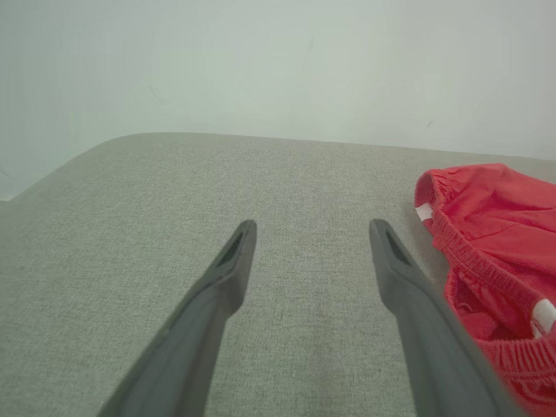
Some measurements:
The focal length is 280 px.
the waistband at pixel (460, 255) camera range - 18.2 cm
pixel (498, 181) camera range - 24.3 cm
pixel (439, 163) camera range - 38.2 cm
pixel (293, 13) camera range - 52.4 cm
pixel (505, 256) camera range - 19.0 cm
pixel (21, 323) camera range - 19.5 cm
